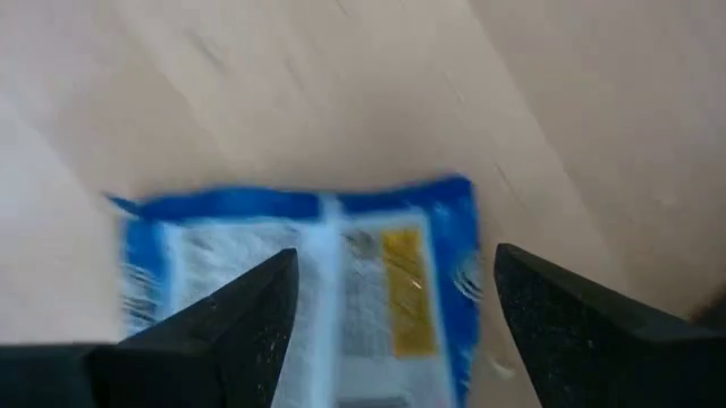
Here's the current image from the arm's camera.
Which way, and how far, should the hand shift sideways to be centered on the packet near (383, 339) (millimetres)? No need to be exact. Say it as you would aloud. Left by four millimetres
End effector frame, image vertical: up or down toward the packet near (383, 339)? Down
